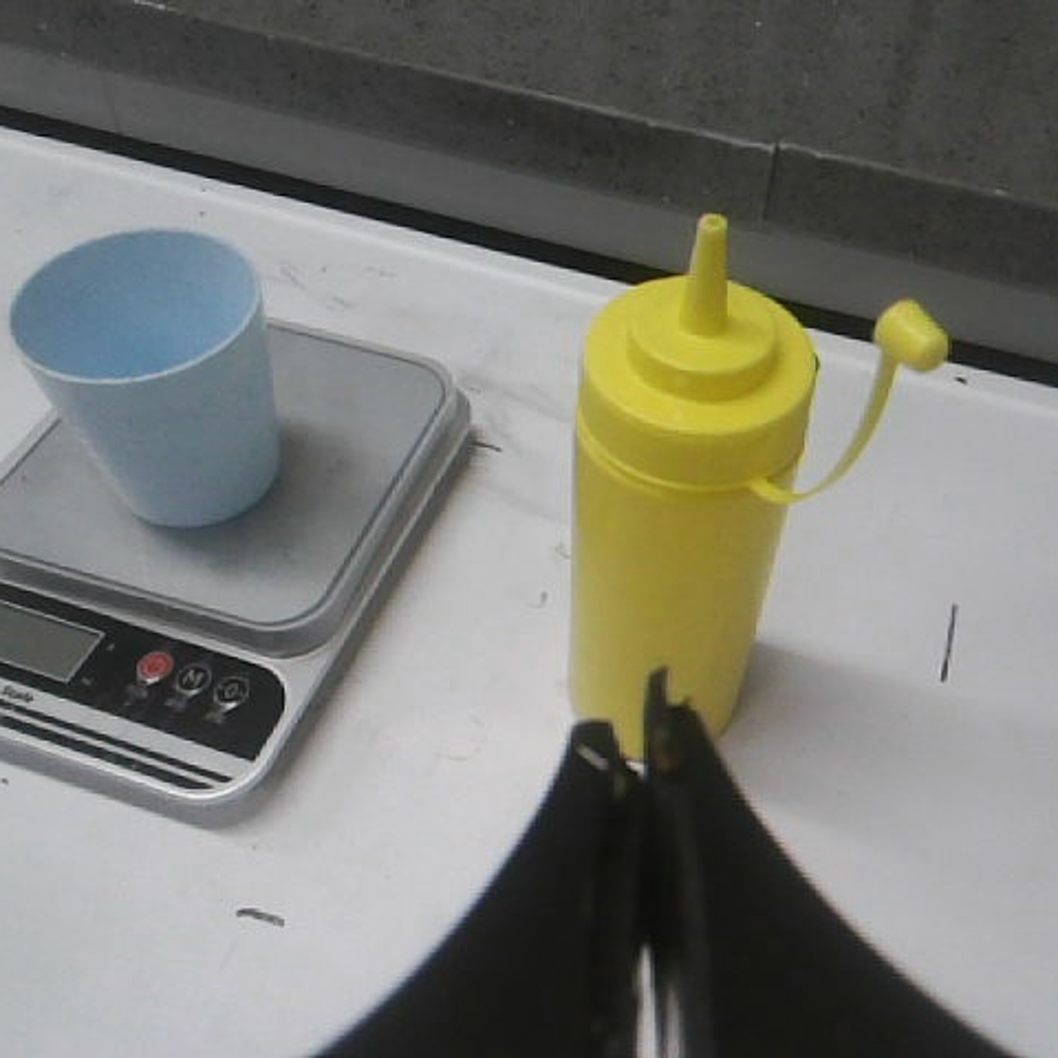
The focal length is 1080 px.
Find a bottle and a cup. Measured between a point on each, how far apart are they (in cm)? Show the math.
Bottle: pixel (697, 364), depth ≈ 25.2 cm
Cup: pixel (137, 329), depth ≈ 36.7 cm
Offset across the image ≈ 18.2 cm
Depth offset = 36.7 − 25.2 = 11.5 cm
Distance = √(offset across the image² + depth offset²) = √(18.2² + 11.5²) = 21.5 cm
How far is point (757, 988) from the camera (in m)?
0.07
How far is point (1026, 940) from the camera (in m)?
0.34
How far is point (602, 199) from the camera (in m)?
0.53
